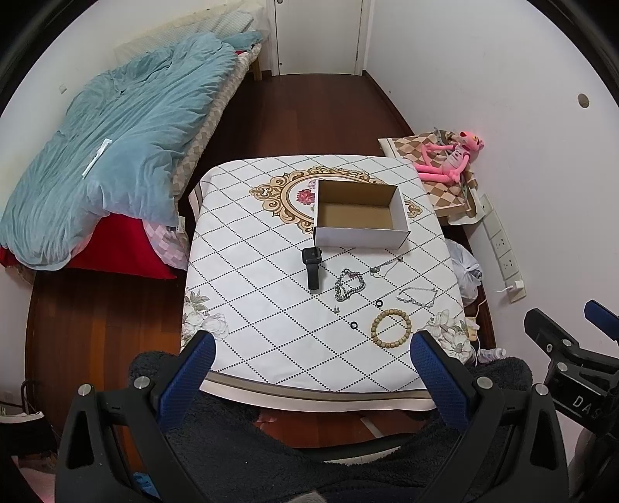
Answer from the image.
<question>Give the depth of pixel x=284, y=198 relative to the camera.
[A] 53.0 cm
[B] 27.7 cm</question>
<answer>[A]</answer>
<question>Quick one: pixel x=339, y=194 or pixel x=158, y=300, which is farther out from the camera?
[A] pixel x=339, y=194
[B] pixel x=158, y=300</question>
<answer>[B]</answer>
<question>If I'm looking through this camera, how far away is pixel x=115, y=210?
[A] 42.0 cm
[B] 83.1 cm
[C] 59.1 cm</question>
<answer>[A]</answer>
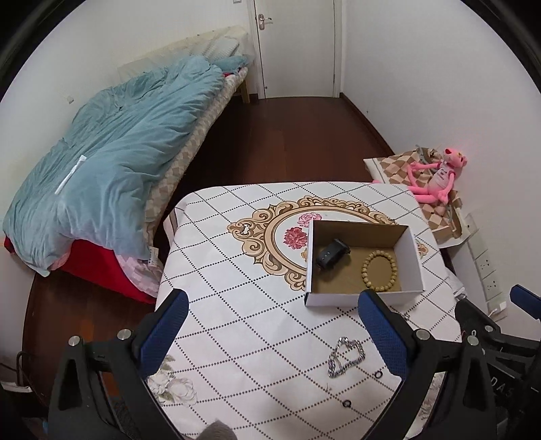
<question>Give the depth of pixel x=107, y=243 relative to the camera.
[A] 16.3 cm
[B] 34.7 cm
[C] 23.8 cm
[D] 11.2 cm</question>
<answer>[B]</answer>
<question>Quick one: pixel x=291, y=113 or pixel x=236, y=210, which is farther out from the camera?
[A] pixel x=236, y=210
[B] pixel x=291, y=113</question>
<answer>[B]</answer>
<question>If I'm looking through this camera, how far away is pixel x=350, y=341?
[A] 26.7 cm
[B] 49.0 cm</question>
<answer>[A]</answer>
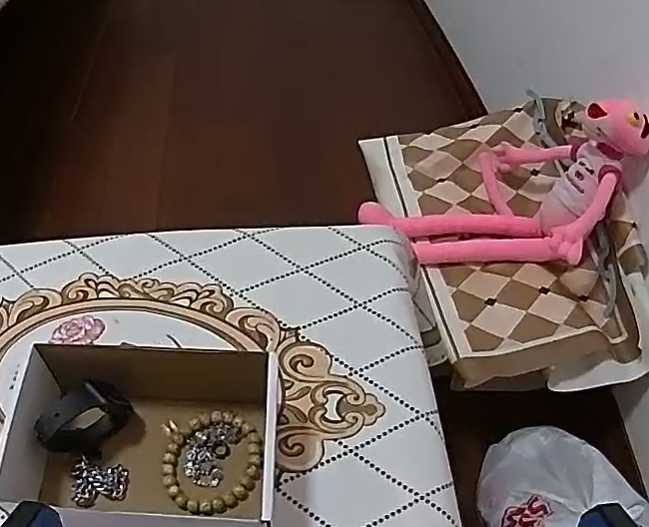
<question>Give the depth of pixel x=227, y=72 relative to the camera.
[A] 156.9 cm
[B] 102.0 cm</question>
<answer>[A]</answer>
<question>Quick one: pixel x=37, y=298 or pixel x=469, y=16, which is farther out from the camera?
[A] pixel x=469, y=16
[B] pixel x=37, y=298</question>
<answer>[A]</answer>
<question>If I'm looking through this camera, how far away is pixel x=110, y=242?
[A] 55.8 cm
[B] 98.6 cm
[C] 31.5 cm</question>
<answer>[A]</answer>
